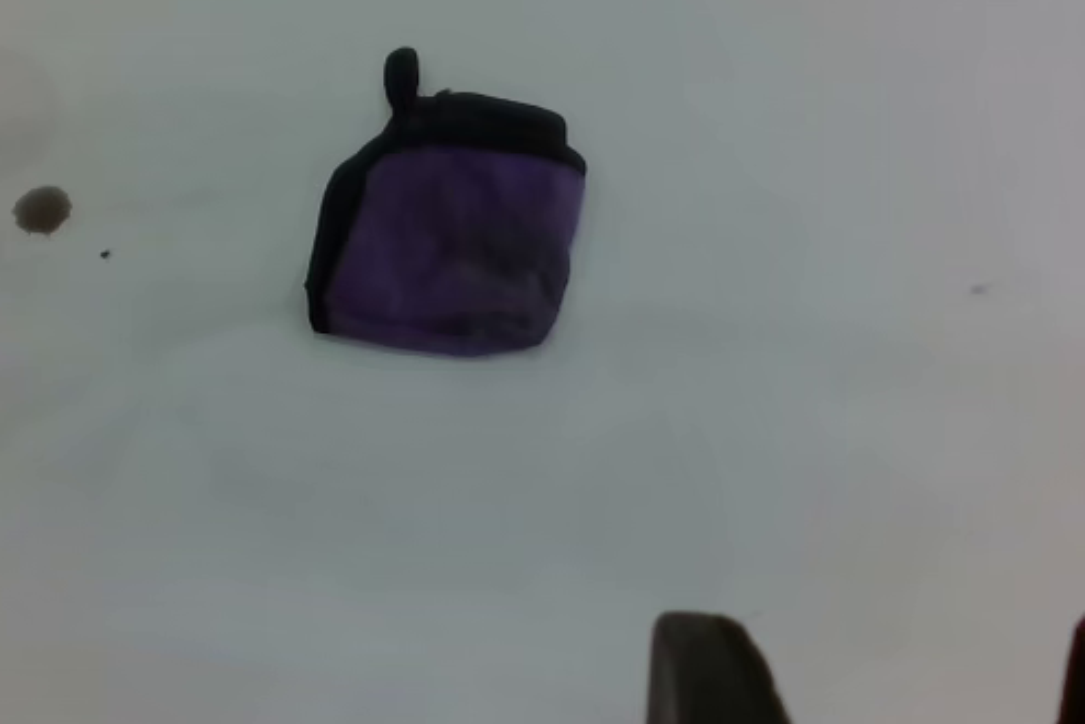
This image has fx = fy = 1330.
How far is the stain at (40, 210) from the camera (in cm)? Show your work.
Actual span ≈ 2.6 cm
Opposite edges: (23, 229), (63, 188)
Span in pixels = √((63 - 23)² + (229 - 188)²) = 57 px
Distance = focal length × actual span / span in pixels = 1330 × 2.6 / 57 = 60.7 cm
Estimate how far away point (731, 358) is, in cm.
53.1
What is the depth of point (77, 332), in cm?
55.8
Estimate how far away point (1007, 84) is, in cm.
59.3
